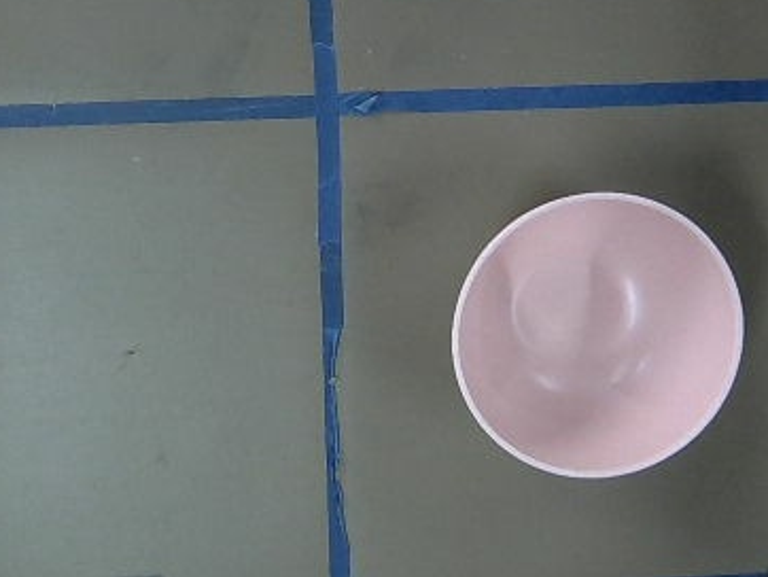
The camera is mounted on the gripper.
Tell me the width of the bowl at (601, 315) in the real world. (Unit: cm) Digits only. 11.8
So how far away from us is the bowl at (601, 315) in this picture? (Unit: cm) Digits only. 44.9
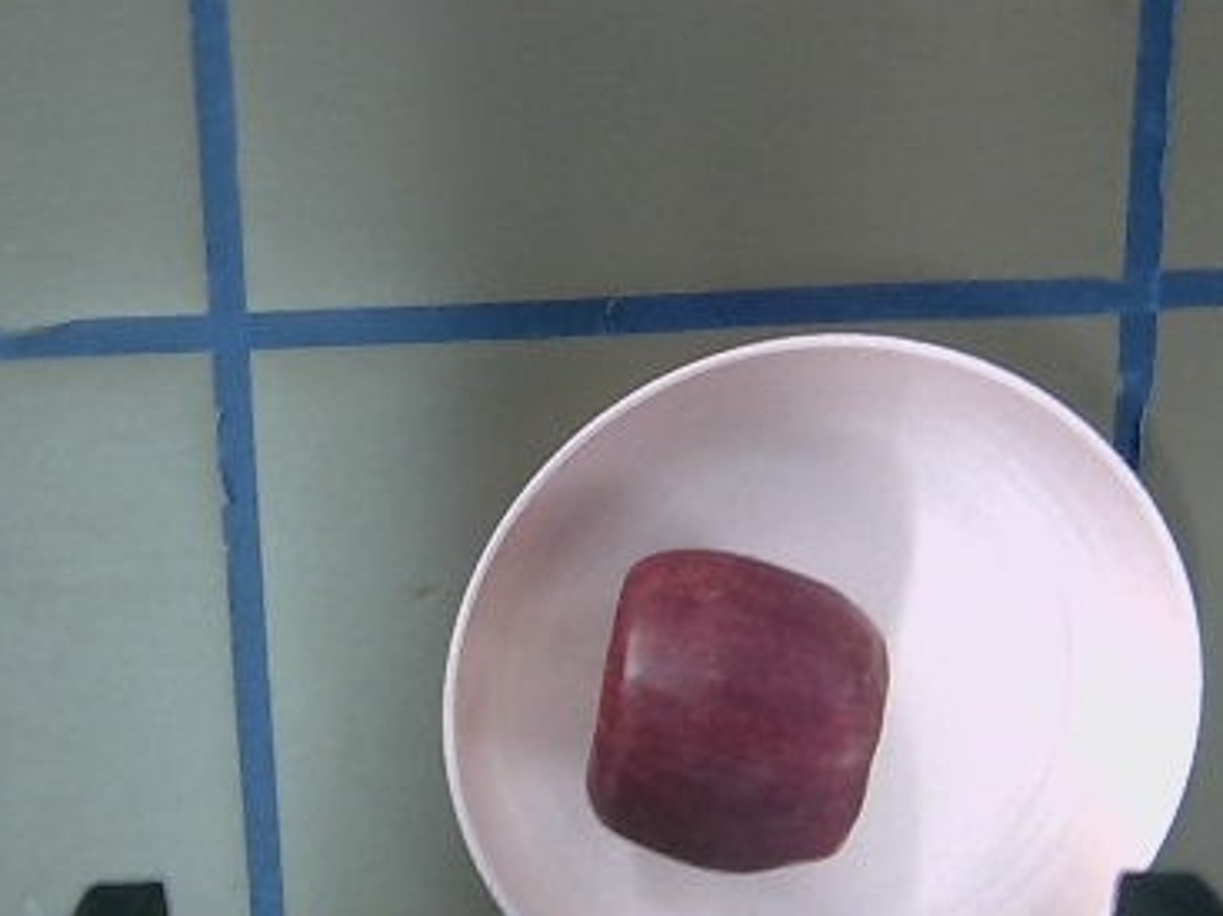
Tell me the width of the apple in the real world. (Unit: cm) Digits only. 6.5
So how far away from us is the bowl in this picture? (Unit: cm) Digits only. 41.3
